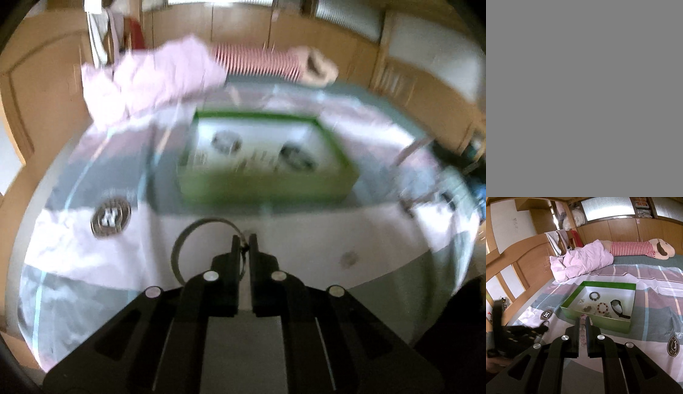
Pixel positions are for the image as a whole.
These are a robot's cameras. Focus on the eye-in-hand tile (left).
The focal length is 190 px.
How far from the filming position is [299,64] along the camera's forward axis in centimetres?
87.6

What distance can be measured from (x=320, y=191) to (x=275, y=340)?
22.4cm

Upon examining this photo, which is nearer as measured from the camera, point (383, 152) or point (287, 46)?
point (383, 152)

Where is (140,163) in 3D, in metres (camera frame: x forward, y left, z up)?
(0.330, 0.203, 0.058)

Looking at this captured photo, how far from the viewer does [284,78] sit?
0.93 meters

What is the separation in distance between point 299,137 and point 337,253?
289 millimetres

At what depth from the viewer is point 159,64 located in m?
0.49

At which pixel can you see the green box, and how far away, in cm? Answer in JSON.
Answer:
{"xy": [267, 185], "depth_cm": 25.9}

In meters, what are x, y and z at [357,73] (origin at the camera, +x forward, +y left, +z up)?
(1.165, -1.002, 1.043)

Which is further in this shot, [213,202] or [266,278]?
[213,202]

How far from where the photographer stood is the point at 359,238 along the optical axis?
259 mm

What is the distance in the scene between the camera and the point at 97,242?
0.21 m

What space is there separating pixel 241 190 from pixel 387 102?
5.350 feet

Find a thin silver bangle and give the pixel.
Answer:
(209, 220)

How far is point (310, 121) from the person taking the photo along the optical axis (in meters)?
0.40

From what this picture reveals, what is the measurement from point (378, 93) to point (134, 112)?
1.84m

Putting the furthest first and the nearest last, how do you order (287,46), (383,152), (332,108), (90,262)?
(287,46) → (332,108) → (383,152) → (90,262)

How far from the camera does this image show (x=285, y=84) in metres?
0.83

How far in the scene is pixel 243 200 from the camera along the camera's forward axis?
0.28m
